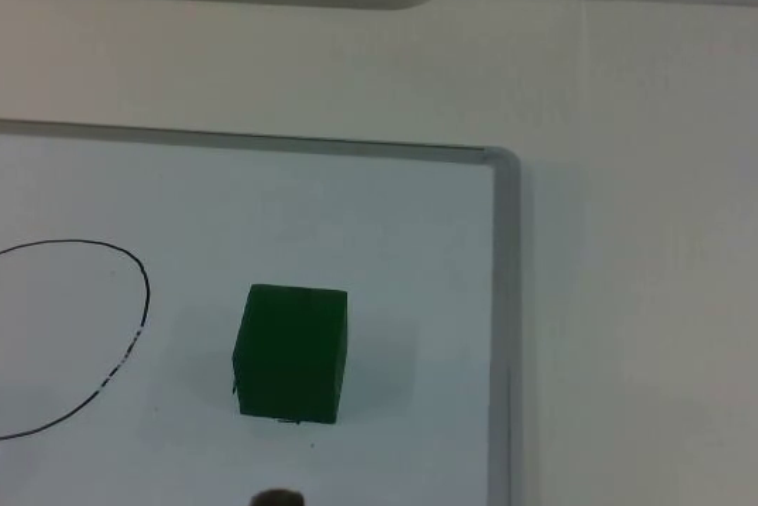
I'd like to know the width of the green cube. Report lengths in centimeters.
5.1 cm

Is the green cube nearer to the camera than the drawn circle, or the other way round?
the green cube

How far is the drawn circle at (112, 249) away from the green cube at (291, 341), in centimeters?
17.4 cm

